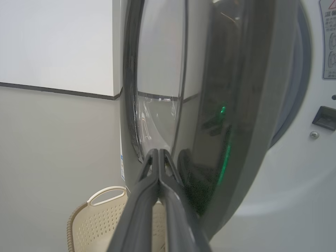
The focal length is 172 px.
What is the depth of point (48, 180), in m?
0.625
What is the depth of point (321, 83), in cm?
15.2
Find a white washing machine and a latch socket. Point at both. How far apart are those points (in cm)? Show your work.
White washing machine: pixel (314, 175), depth ~ 16.5 cm
Latch socket: pixel (327, 118), depth ~ 15.2 cm
Offset in the image plane ~ 5.6 cm
Depth offset = 16.5 - 15.2 = 1.3 cm
Straight-line distance = sqrt(offset in the image plane**2 + depth offset**2) = sqrt(5.6**2 + 1.3**2) = 5.7 cm
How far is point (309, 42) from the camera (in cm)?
15.3
